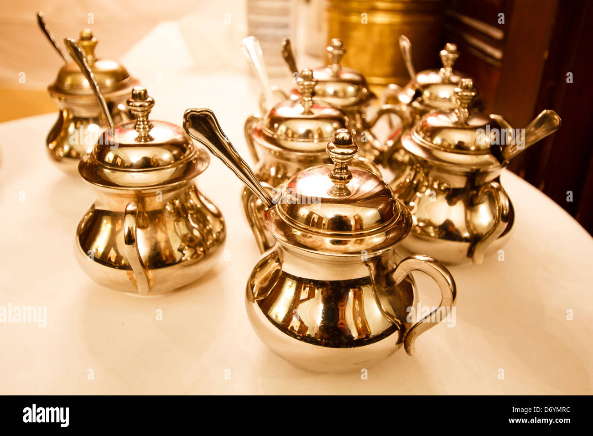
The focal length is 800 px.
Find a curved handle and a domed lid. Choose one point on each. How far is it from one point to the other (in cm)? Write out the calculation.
Curved handle: pixel (442, 285), depth ≈ 43.1 cm
Domed lid: pixel (338, 207), depth ≈ 42.2 cm
Gap in the image plane ≈ 7.1 cm
Depth gap = 43.1 − 42.2 = 0.9 cm
Total distance = √(gap in the image plane² + depth gap²) = √(7.1² + 0.9²) = 7.2 cm
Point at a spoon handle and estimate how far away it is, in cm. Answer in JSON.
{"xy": [222, 148], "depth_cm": 44.3}
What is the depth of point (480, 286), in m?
0.552
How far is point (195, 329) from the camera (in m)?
0.497
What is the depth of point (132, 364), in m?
0.465
